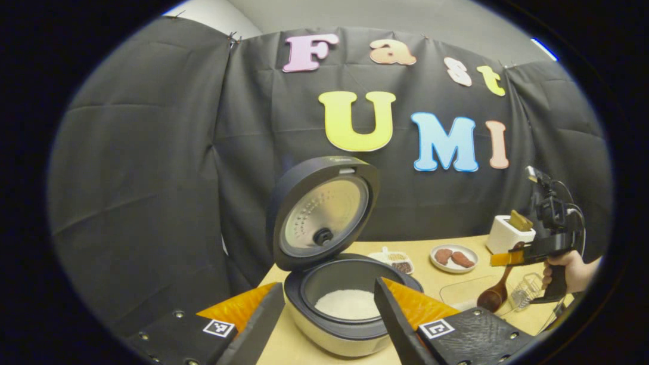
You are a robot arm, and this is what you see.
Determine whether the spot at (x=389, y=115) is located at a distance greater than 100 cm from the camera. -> Nope
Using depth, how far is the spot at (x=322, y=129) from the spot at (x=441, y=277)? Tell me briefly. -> roughly 88 cm
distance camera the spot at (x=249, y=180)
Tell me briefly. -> About 92 cm.
